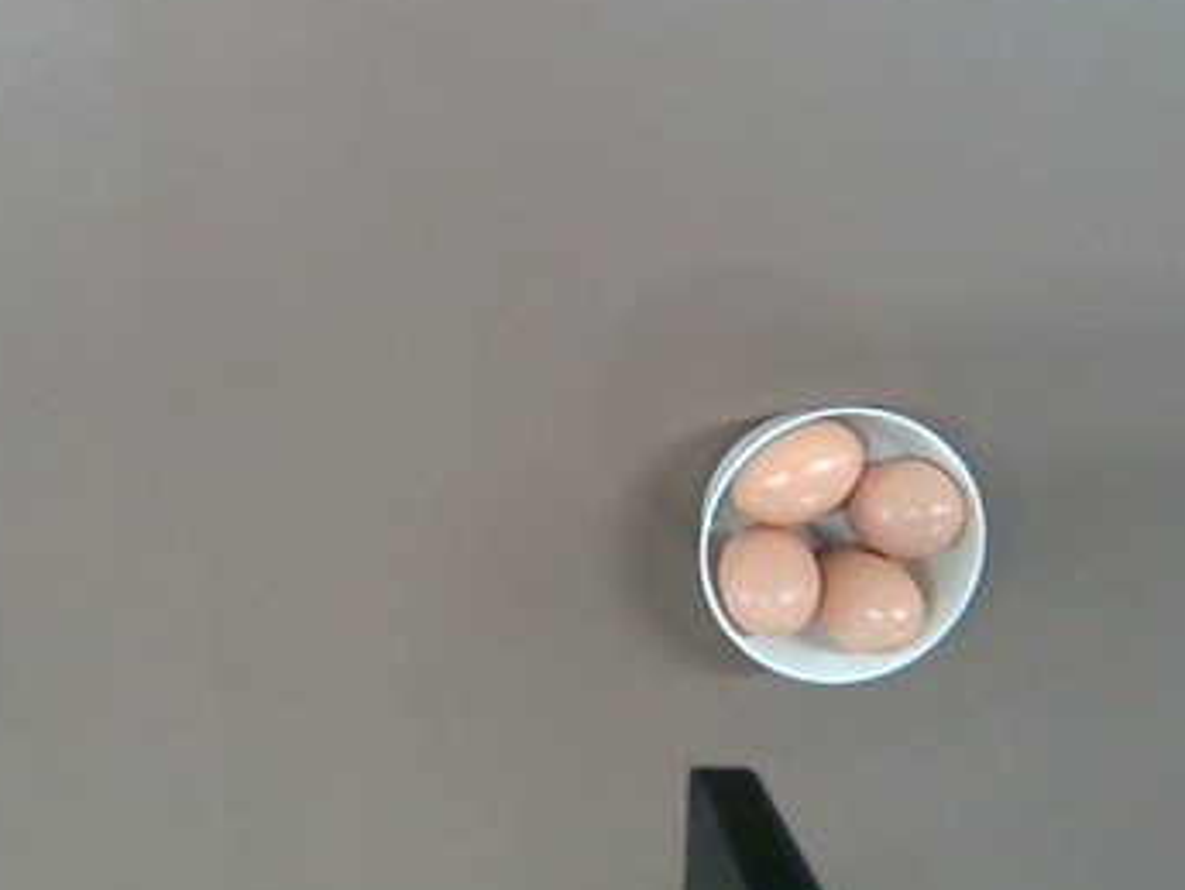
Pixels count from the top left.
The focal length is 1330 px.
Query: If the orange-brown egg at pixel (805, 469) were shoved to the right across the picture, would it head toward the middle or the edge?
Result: the edge
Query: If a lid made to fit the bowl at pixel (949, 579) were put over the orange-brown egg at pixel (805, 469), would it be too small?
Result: no
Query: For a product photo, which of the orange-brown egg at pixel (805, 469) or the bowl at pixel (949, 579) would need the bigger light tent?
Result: the bowl
